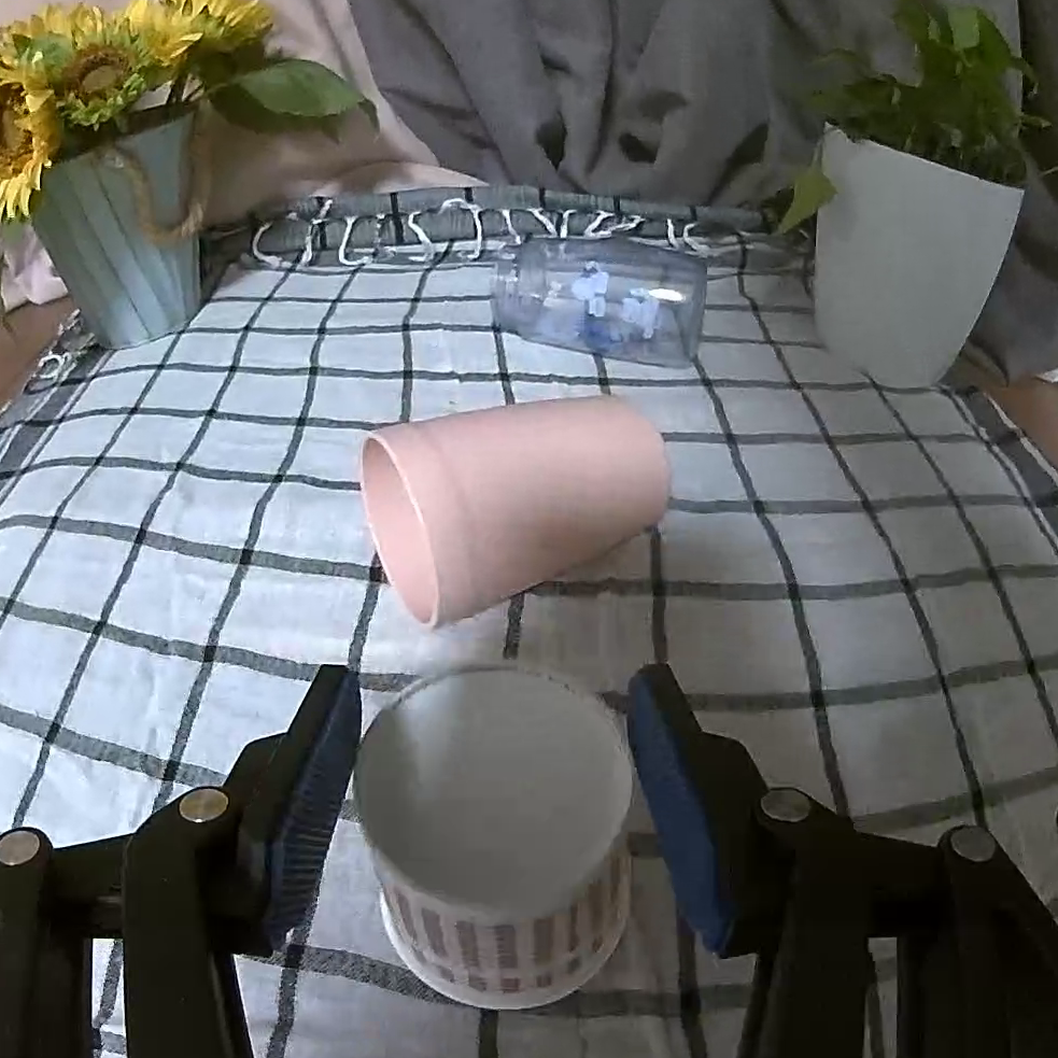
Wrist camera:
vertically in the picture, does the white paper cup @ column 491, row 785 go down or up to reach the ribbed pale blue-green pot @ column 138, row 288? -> up
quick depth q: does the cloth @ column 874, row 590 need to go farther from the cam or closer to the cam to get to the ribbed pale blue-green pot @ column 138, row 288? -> farther
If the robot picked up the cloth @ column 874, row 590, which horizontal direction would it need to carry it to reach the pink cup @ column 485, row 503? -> left
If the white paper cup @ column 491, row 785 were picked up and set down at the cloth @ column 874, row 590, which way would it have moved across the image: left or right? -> right
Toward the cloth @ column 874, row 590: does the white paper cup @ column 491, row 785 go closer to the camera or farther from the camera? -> farther
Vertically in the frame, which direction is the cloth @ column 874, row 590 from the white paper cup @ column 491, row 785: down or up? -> up
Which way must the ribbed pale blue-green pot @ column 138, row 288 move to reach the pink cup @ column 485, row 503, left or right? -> right
